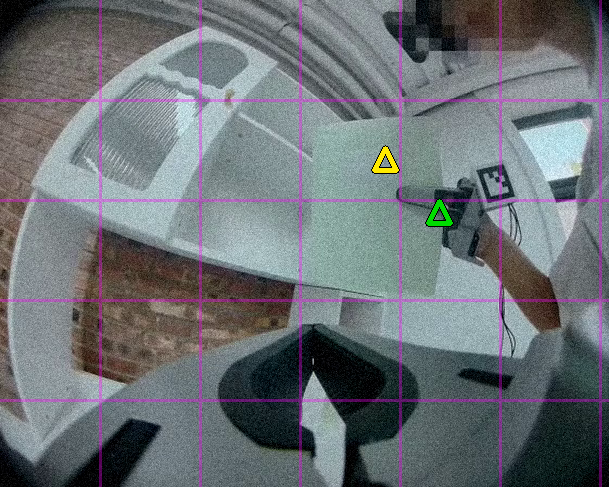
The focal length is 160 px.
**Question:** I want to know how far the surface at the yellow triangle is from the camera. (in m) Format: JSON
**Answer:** {"value_m": 0.250}

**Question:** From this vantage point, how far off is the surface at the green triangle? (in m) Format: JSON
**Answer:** {"value_m": 0.217}

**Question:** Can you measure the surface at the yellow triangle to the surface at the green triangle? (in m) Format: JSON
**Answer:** {"value_m": 0.127}

